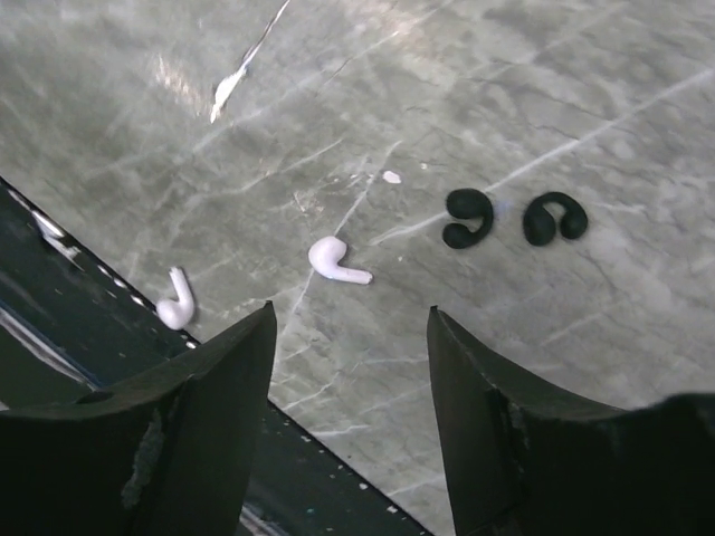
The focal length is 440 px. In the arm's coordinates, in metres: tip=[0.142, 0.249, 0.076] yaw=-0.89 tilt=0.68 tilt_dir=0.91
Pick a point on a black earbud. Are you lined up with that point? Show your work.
Black earbud: pixel (540, 223)
Spot straight below the gripper: (381, 274)
Error right in the picture: about 0.068 m
Error up in the picture: about 0.027 m
Picture right, in the arm's axes = (cos(yaw), sin(yaw)) = (cos(-0.89), sin(-0.89)) = (0.629, -0.777)
Picture up, in the arm's axes = (-sin(yaw), cos(yaw)) = (0.777, 0.629)
Move = error right * picture right + error up * picture up = 0.068 * (0.629, -0.777) + 0.027 * (0.777, 0.629) = (0.064, -0.036) m
New position = tip + move = (0.142, 0.249) + (0.064, -0.036) = (0.206, 0.213) m
Length of the move = sqrt(0.064^2 + (-0.036)^2) = 0.073 m
Lined up (within 0.02 m)? 0.073 >= 0.02, so no
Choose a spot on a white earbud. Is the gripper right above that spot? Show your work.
White earbud: pixel (329, 250)
Spot straight below the gripper: (381, 274)
Error right in the picture: about -0.023 m
Error up in the picture: about 0.012 m
Picture right, in the arm's axes = (cos(yaw), sin(yaw)) = (cos(-0.89), sin(-0.89)) = (0.629, -0.777)
Picture up, in the arm's axes = (-sin(yaw), cos(yaw)) = (0.777, 0.629)
Move = error right * picture right + error up * picture up = -0.023 * (0.629, -0.777) + 0.012 * (0.777, 0.629) = (-0.005, 0.025) m
New position = tip + move = (0.142, 0.249) + (-0.005, 0.025) = (0.137, 0.274) m
Length of the move = sqrt((-0.005)^2 + 0.025^2) = 0.025 m
Lined up (within 0.02 m)? 0.025 >= 0.02, so no
